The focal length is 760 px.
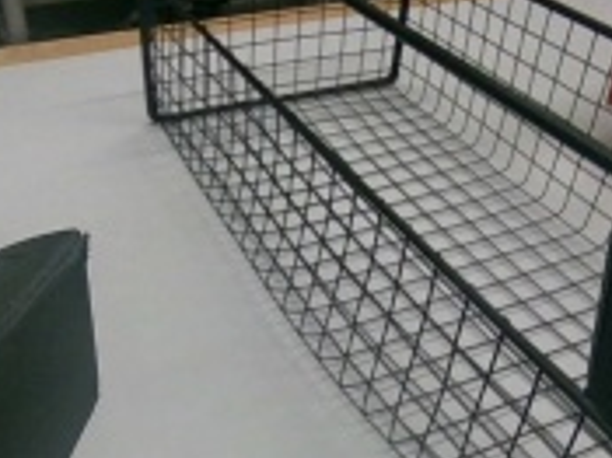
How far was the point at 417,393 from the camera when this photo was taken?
0.815 feet

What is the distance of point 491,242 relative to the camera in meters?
0.33

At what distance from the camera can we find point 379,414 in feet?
0.79

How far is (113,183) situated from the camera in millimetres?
347

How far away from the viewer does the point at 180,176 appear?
0.35 meters

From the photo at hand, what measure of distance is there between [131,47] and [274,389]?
1.003 feet

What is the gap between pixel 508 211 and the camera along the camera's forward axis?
1.136ft

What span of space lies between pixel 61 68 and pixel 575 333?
32.3 centimetres

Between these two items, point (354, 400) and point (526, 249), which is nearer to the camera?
point (354, 400)

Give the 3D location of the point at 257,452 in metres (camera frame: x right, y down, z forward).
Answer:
(-0.015, 0.067, 0.223)

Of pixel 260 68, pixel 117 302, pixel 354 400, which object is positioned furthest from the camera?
pixel 260 68

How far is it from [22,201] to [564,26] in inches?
15.88

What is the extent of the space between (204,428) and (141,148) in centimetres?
18.4

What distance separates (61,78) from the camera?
439 millimetres

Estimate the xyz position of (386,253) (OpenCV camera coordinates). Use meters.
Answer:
(0.033, 0.011, 0.316)

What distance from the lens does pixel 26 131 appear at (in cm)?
38.4

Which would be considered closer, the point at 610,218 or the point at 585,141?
the point at 585,141

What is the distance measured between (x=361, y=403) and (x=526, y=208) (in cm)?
15.3

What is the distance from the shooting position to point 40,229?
31.3cm

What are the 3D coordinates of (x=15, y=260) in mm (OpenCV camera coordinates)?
(-37, 4, 96)

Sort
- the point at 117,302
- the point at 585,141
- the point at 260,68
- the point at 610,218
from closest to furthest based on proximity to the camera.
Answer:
the point at 585,141, the point at 117,302, the point at 610,218, the point at 260,68

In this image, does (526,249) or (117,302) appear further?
(526,249)

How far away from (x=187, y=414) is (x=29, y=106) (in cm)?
23.7
